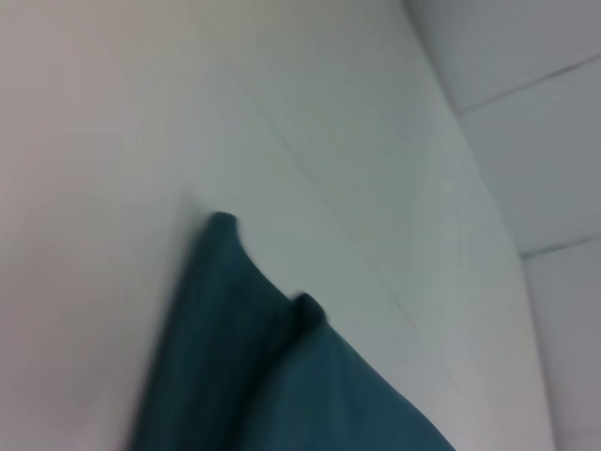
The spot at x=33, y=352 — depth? 6.8 in.
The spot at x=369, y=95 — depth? 22.4 in.
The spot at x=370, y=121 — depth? 21.5 in.
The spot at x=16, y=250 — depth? 7.0 in.
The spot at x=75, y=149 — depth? 8.3 in.
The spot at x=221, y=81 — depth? 12.5 in.
